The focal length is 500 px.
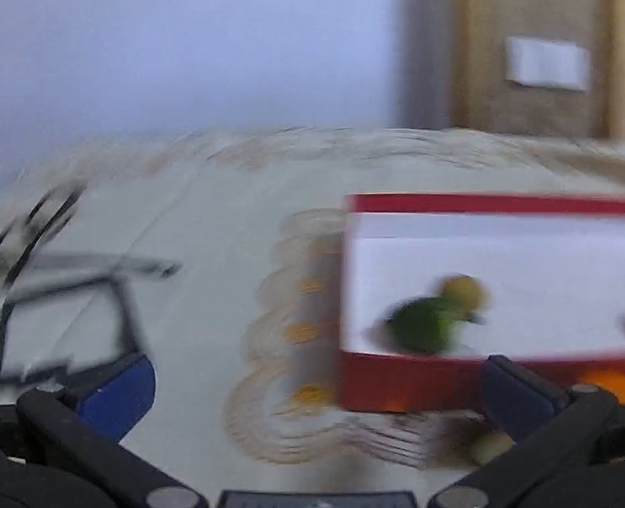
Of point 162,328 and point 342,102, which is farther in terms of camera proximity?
point 342,102

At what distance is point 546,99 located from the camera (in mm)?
891

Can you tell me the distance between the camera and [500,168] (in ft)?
1.716

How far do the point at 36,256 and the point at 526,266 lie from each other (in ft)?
1.241

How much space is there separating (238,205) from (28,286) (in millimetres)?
202

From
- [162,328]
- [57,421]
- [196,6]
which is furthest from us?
[196,6]

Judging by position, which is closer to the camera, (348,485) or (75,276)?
(348,485)

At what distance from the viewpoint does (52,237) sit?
1.311 feet

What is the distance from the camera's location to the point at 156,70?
89.0cm

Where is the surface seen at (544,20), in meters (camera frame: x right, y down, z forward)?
(0.459, -0.459, 0.822)

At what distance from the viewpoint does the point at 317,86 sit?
0.934m

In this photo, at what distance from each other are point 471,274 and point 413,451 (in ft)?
0.504

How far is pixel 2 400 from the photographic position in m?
0.214

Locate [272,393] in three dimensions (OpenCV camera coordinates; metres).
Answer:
(-0.019, 0.066, 0.227)

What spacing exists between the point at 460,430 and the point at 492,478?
0.144 meters

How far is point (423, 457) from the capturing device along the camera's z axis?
0.187 metres

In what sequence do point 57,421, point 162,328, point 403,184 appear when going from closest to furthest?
point 57,421
point 162,328
point 403,184

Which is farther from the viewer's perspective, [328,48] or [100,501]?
[328,48]

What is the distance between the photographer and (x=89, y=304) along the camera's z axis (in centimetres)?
30.1

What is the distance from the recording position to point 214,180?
51.0 cm

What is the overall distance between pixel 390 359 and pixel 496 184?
0.341 m

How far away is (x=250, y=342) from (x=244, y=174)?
0.295m

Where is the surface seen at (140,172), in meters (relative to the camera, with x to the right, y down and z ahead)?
(-0.202, -0.094, 0.552)
